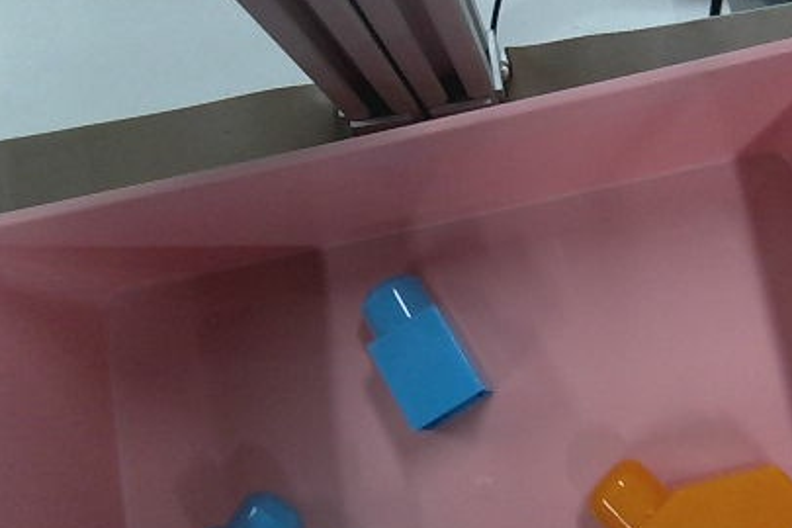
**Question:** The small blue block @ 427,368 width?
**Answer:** I'd estimate 3.2 cm.

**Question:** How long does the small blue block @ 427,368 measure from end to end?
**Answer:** Maybe 5.8 cm.

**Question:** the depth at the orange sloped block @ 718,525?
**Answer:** Maybe 32.0 cm.

